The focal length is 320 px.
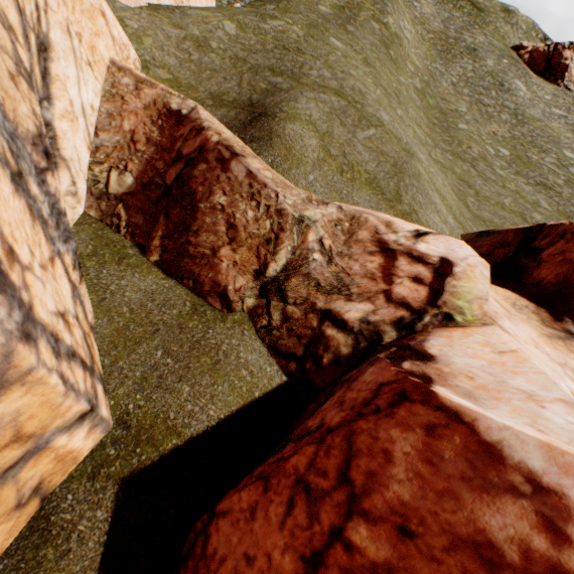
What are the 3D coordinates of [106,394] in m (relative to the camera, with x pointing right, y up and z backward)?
(-3.24, -1.92, -5.66)

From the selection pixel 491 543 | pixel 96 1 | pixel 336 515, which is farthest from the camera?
pixel 96 1

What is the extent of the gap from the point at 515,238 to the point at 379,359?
8.93m

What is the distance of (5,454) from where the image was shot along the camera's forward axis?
12.0 feet

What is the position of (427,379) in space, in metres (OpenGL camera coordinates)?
(1.90, -1.25, -4.45)

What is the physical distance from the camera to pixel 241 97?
12530mm

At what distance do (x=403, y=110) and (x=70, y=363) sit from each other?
21827 millimetres

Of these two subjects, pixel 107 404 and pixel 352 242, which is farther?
pixel 352 242

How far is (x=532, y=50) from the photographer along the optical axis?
153 ft

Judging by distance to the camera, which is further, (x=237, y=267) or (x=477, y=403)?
(x=237, y=267)

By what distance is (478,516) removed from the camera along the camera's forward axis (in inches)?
111

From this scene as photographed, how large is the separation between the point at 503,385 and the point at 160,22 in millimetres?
19147

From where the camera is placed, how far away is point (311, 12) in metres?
22.5

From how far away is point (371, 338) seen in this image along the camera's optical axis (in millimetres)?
6287

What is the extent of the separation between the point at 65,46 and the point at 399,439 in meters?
11.2

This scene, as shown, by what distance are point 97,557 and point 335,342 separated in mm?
4716

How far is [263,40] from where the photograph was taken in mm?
16389

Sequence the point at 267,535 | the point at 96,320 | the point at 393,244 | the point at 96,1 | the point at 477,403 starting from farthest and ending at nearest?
the point at 96,1 > the point at 393,244 > the point at 96,320 > the point at 477,403 > the point at 267,535

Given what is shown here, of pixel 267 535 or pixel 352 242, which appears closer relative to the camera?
pixel 267 535

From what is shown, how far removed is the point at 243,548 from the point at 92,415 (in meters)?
2.86

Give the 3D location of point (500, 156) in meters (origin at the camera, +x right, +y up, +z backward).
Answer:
(15.29, 9.34, -23.60)

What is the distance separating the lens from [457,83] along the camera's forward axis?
3168cm

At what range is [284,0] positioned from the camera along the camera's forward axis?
22789 millimetres
